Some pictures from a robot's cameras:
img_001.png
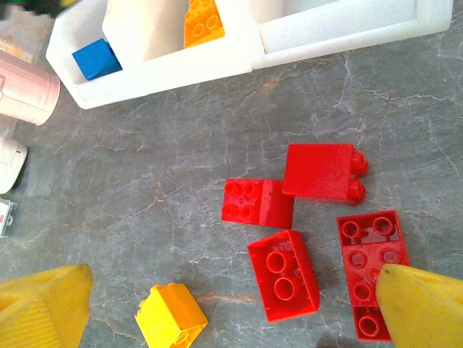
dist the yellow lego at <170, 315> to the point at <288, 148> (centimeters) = 14.2
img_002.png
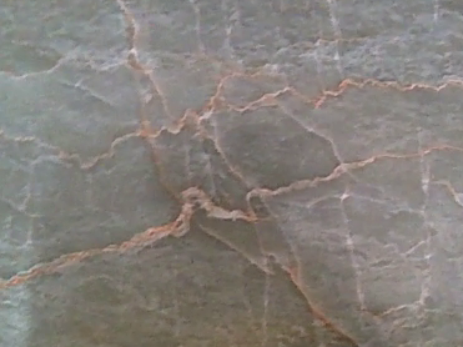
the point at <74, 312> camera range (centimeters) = 9.3
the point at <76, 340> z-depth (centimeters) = 9.3
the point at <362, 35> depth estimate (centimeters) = 9.5
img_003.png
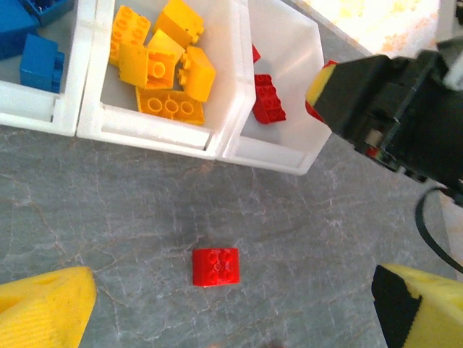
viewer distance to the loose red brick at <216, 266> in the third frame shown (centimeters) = 25.1
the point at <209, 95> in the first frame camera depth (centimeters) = 27.0
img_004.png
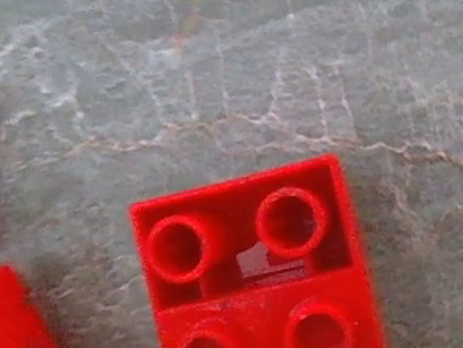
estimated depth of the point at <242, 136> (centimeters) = 10.7
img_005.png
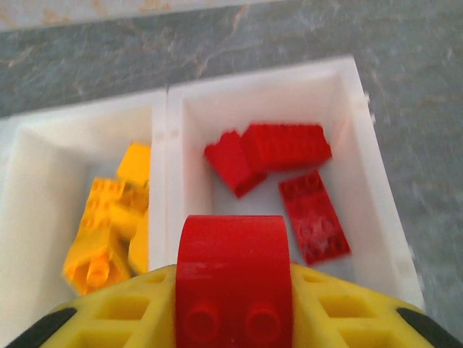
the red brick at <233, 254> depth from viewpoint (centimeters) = 7.8
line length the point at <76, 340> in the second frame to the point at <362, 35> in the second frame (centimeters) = 8.0
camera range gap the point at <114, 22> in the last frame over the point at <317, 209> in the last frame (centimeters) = 13.8
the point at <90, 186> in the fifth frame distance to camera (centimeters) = 26.0
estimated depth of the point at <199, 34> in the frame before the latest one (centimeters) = 10.9
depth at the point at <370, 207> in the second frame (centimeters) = 9.5
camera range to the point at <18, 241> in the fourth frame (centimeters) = 11.8
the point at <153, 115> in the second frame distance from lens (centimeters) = 9.4
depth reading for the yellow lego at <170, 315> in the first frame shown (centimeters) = 19.7
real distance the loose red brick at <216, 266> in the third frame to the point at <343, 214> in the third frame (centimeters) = 23.1
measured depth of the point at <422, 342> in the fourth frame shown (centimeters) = 9.9
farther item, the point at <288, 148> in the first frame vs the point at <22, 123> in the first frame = point at <22, 123> in the first frame
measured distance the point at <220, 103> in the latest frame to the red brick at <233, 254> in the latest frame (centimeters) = 13.2
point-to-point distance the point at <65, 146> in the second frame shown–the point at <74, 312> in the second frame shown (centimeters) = 3.1
